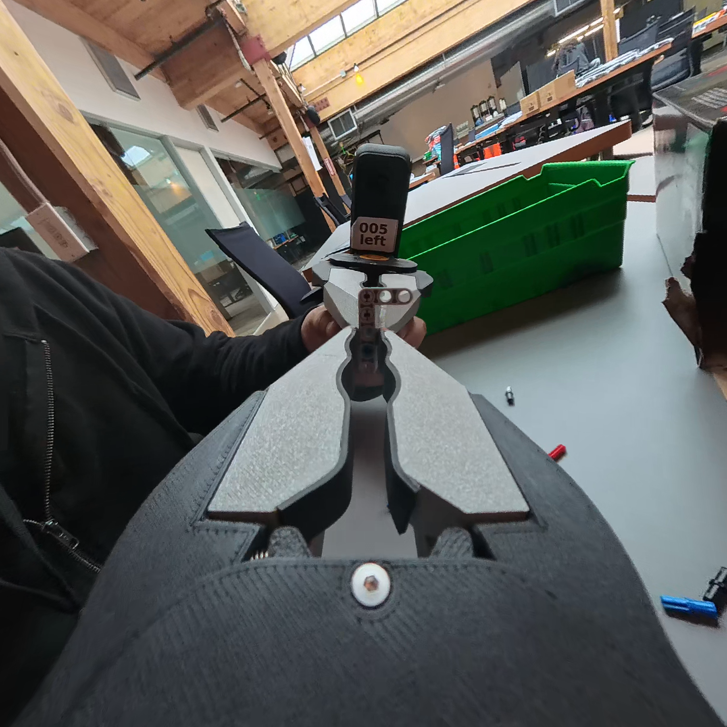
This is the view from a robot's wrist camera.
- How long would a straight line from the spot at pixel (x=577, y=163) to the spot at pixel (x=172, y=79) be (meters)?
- approx. 5.758 metres
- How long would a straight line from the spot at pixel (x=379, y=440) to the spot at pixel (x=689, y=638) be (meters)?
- approx. 0.202 metres
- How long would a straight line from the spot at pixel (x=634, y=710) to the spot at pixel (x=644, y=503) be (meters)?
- approx. 0.167 metres
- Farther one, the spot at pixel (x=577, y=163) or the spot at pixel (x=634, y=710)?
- the spot at pixel (x=577, y=163)
